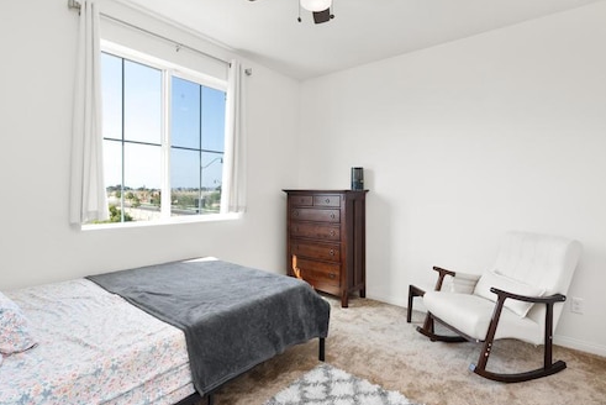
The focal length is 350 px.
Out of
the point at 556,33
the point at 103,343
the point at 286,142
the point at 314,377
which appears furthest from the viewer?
the point at 286,142

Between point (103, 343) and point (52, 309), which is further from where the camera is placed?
point (52, 309)

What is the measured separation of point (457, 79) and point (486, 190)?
43.0 inches

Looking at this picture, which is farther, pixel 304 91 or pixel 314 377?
pixel 304 91

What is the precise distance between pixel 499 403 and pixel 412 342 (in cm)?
83

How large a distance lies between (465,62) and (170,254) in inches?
128

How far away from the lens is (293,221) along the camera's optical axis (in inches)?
159

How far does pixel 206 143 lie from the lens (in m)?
3.58

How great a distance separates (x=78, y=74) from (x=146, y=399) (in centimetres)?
221

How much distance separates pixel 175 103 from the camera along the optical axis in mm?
3294

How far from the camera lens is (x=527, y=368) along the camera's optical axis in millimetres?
2405

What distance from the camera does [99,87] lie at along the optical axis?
8.44 ft

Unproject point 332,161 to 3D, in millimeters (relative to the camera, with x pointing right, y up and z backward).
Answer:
(366, 508, -4209)

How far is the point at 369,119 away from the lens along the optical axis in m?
3.88

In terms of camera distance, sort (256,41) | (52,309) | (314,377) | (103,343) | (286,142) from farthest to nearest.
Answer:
(286,142)
(256,41)
(314,377)
(52,309)
(103,343)

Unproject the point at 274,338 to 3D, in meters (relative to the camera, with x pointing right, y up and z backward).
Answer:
(-0.17, -0.84, -2.17)

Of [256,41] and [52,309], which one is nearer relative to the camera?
[52,309]

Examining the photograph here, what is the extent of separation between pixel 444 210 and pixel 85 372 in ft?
10.0

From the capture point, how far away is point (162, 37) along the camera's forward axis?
2991 millimetres

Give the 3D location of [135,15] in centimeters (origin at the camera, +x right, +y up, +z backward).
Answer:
(-136, 152, -281)

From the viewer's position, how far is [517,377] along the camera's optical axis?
2.22 metres

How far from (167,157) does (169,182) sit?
0.75 feet

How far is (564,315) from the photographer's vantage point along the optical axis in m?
2.77
